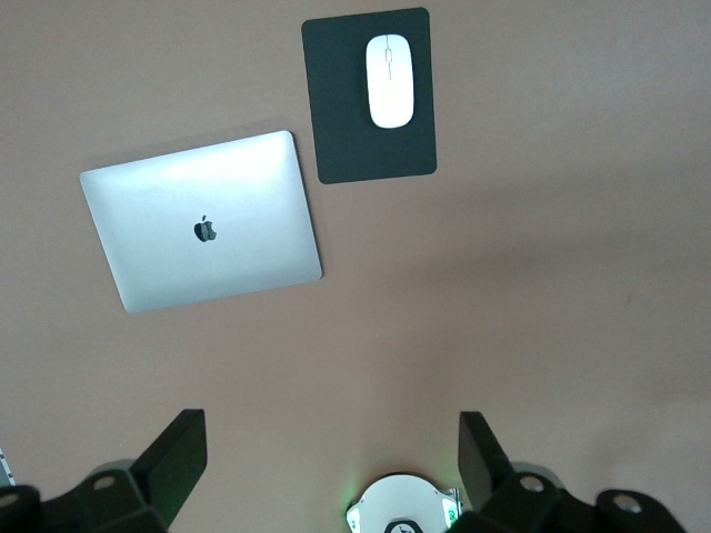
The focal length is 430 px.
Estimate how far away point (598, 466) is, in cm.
71.9
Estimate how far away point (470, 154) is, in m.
0.589
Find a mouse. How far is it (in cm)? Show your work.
Position in the image: (390, 81)
Edges: (387, 35), (393, 128)
Apparent span = sqrt((393 - 387)^2 + (128 - 35)^2) = 93 px
Physical span ≈ 11.3 cm
Depth = focal length * physical span / apparent span = 430 * 11.3 / 93 = 52.2 cm
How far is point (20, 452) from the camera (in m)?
0.711
